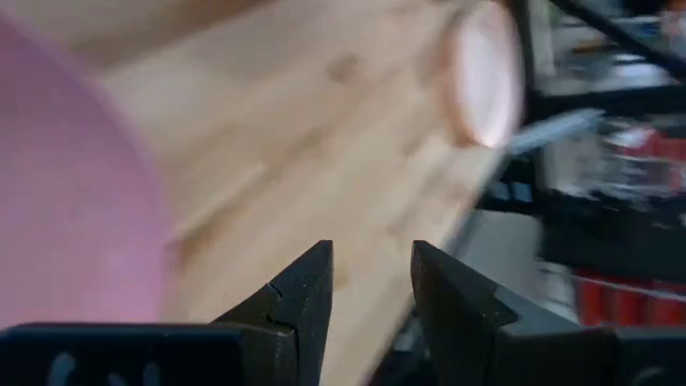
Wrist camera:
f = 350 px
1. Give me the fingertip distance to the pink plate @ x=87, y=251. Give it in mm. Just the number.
145
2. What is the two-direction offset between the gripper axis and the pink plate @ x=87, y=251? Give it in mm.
134 to the left, 26 down
